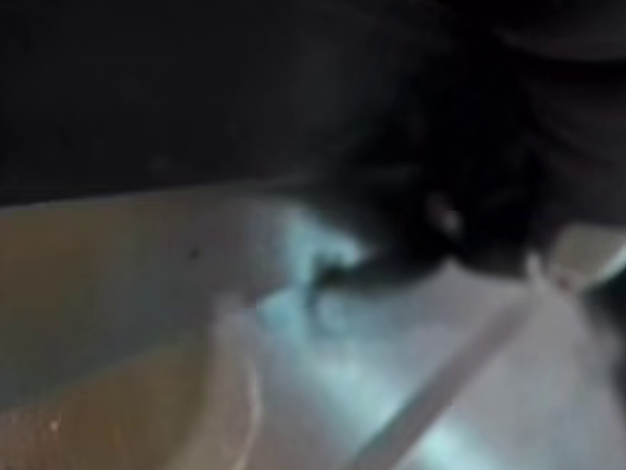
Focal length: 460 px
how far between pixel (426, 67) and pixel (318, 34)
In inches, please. 1.7
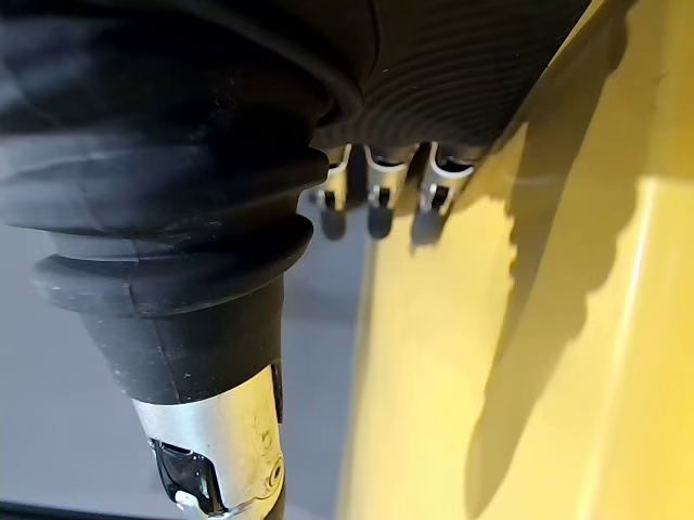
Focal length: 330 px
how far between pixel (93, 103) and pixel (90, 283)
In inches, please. 1.2
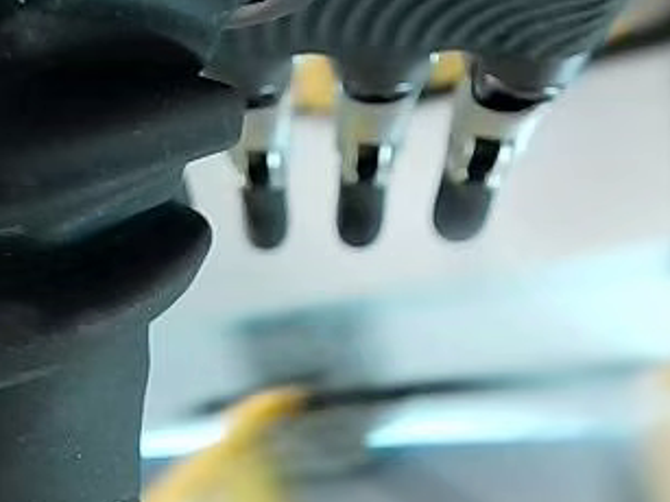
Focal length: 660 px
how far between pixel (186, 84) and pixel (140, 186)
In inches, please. 0.5
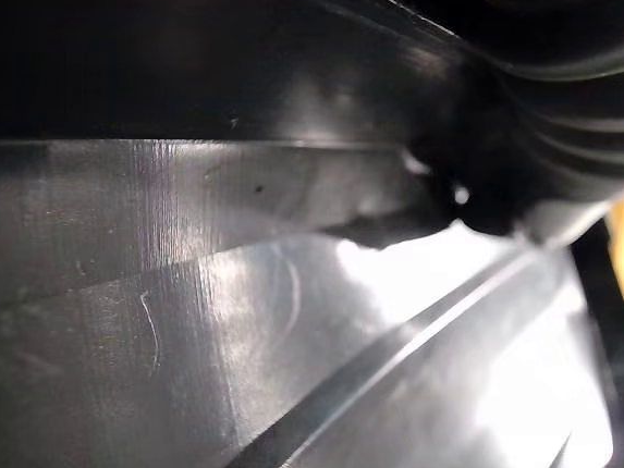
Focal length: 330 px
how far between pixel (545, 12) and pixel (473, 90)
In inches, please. 1.2
